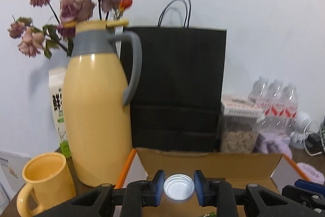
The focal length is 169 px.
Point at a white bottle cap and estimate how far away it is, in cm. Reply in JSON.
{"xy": [179, 188], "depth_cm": 13.0}
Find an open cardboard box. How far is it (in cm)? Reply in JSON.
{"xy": [210, 165], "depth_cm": 33.5}
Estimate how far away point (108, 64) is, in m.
0.25
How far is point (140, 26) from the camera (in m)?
0.34
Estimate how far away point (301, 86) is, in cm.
50.2
